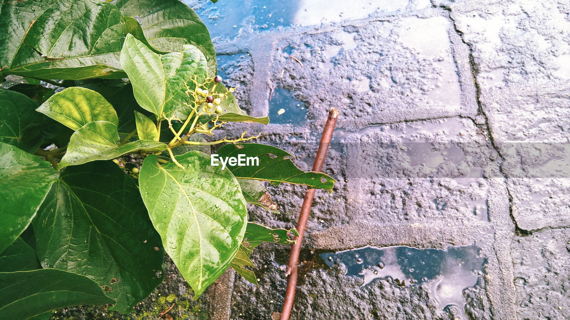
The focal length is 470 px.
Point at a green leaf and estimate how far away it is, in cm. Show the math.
Pixel: (100, 232)
Edges: (61, 172), (144, 297)
Size in pixels = √((144 − 61)² + (297 − 172)²) = 150 px
Actual size ≈ 13.6 cm
Distance = focal length × actual size / size in pixels = 470 × 13.6 / 150 = 42.6 cm
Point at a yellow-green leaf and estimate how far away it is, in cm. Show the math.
Pixel: (195, 214)
Edges: (177, 156), (219, 276)
Size in pixels = √((219 − 177)² + (276 − 156)²) = 127 px
Actual size ≈ 10.1 cm
Distance = focal length × actual size / size in pixels = 470 × 10.1 / 127 = 37.4 cm
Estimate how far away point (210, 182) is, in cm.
39.0
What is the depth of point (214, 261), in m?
0.357
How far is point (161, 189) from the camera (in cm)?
37.3
